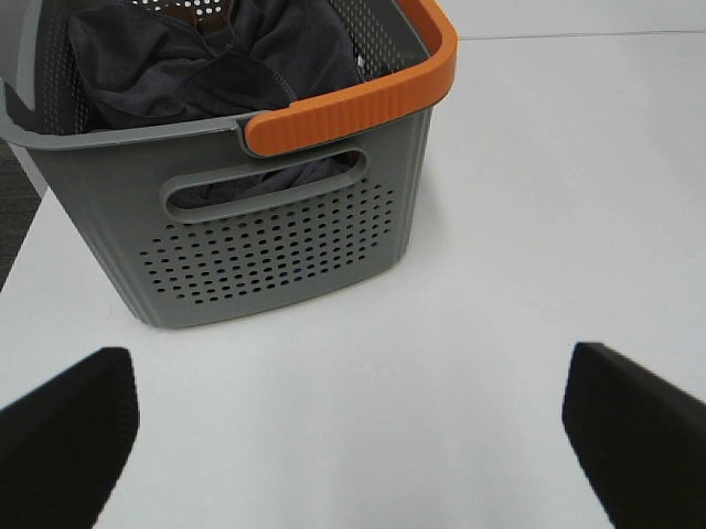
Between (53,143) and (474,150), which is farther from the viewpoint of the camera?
(474,150)

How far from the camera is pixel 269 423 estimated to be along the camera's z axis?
1.206 ft

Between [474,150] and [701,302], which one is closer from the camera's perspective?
[701,302]

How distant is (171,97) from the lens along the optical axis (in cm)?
49.3

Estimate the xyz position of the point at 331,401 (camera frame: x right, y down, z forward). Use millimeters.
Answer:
(-13, 112, 378)

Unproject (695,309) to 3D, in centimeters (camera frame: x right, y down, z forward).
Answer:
(26.7, 5.3, 42.7)

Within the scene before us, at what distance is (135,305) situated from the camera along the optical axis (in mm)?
387

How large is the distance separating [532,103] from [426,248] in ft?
0.828

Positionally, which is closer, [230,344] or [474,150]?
[230,344]

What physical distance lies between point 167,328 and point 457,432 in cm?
22.5

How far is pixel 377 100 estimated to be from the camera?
292 mm

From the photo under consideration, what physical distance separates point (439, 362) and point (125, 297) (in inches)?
8.96

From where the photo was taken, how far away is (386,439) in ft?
1.183

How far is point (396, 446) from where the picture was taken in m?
0.357

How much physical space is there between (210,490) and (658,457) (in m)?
0.309

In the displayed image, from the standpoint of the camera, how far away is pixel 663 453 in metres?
0.089

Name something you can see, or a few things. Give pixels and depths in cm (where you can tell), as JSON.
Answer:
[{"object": "dark navy towel", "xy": [211, 61]}, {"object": "grey perforated basket", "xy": [277, 236], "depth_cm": 35.7}]

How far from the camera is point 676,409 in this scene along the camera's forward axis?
0.291ft
